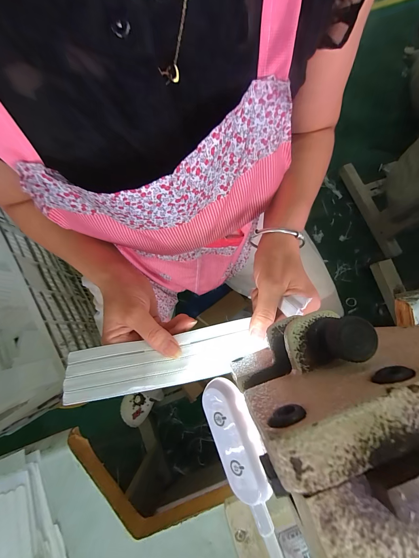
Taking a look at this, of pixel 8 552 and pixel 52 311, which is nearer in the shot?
pixel 8 552

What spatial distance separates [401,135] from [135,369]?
1891 millimetres

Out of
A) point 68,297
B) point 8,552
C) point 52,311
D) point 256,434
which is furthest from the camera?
point 68,297

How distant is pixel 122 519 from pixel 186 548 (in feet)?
0.32

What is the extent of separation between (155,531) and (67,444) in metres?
0.17

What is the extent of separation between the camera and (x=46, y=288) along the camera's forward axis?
0.65 meters

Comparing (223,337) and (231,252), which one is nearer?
(223,337)

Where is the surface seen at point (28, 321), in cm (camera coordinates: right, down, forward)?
(-58.5, 13.7, 79.6)

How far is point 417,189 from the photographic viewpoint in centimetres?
66.4

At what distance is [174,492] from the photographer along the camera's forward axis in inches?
36.43

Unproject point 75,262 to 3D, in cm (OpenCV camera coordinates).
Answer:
(-17.2, -2.1, 31.5)

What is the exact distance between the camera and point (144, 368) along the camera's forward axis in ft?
0.82

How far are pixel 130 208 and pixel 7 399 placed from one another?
0.85 metres

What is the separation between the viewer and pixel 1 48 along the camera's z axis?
0.16 metres

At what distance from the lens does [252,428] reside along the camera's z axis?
0.549 ft

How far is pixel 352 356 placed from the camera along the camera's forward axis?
0.239 ft

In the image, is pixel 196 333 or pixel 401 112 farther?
pixel 401 112

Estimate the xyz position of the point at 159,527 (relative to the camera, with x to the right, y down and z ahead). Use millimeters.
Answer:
(-69, 348, 345)

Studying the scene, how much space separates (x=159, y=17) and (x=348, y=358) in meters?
0.21

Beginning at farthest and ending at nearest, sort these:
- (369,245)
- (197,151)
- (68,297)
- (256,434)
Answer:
(369,245)
(68,297)
(197,151)
(256,434)

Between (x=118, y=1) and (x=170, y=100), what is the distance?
0.06m

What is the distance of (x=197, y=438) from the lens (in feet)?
3.36

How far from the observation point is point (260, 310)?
0.24m
